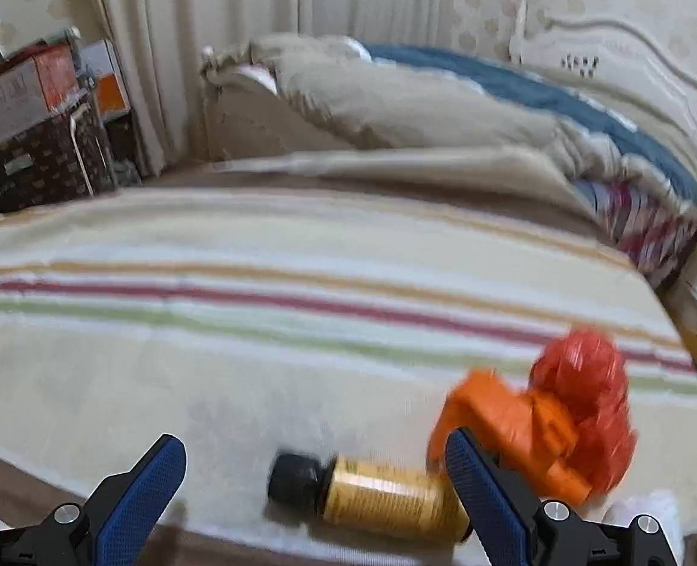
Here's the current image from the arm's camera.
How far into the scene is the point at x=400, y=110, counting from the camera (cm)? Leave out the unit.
41.3

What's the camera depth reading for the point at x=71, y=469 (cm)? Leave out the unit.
10.7

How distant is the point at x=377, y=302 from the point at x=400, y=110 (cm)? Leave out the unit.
31.5

